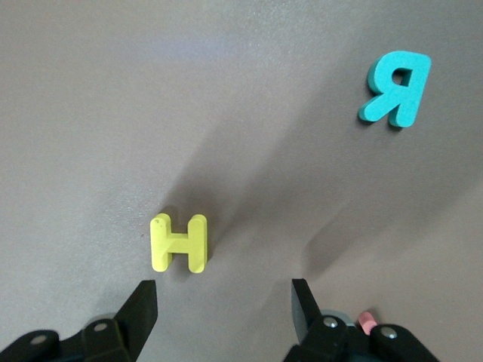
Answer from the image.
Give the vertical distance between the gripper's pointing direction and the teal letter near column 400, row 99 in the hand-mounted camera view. Up by 10.2 centimetres
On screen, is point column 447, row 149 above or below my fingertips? Above
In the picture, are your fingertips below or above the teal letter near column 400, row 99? Below
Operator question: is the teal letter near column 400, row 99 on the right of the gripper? Yep
